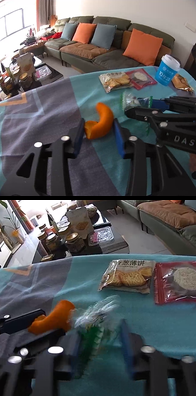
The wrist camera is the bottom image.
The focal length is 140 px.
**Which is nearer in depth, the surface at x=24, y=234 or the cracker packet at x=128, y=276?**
The cracker packet at x=128, y=276.

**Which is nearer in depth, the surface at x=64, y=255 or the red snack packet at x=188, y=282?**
The red snack packet at x=188, y=282.

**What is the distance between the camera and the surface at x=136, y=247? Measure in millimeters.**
1294 mm.

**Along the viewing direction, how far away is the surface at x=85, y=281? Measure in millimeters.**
179 mm.

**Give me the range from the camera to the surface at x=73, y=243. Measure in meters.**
0.765 m.

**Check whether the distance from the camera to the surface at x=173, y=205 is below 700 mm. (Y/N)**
N.

